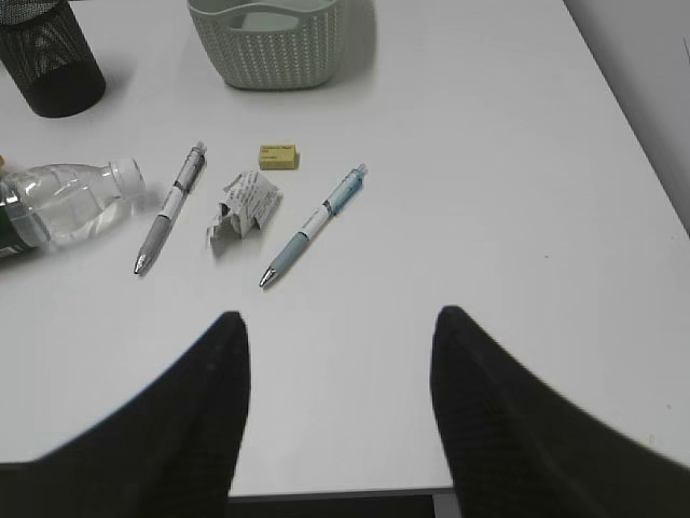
Query: Starting from the centre of the picture, which direction leads toward the grey pen at [183, 186], right or left?
Result: left
Query: If the robot finishes with the blue-clip pen at [334, 204] and moves on to the grey pen at [183, 186], is its sideways motion in the image to the left or right?
Result: left
